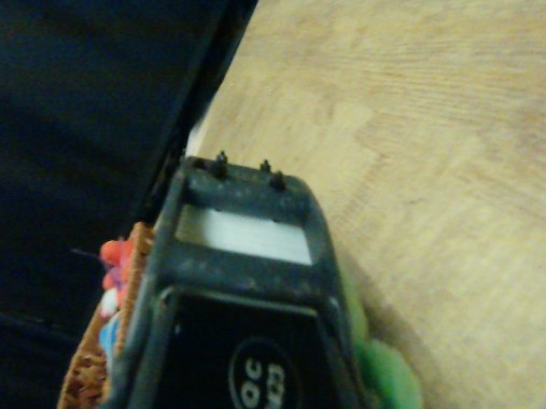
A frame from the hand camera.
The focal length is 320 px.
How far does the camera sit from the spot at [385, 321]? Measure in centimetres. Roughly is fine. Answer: around 15 centimetres
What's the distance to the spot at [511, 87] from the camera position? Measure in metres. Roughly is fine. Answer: around 0.14 metres
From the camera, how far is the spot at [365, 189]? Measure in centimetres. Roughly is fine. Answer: around 18 centimetres
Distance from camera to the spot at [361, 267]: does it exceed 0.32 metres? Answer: no
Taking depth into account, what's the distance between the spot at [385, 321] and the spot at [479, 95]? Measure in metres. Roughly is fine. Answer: around 0.10 metres
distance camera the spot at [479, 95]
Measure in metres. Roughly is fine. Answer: around 0.15 metres
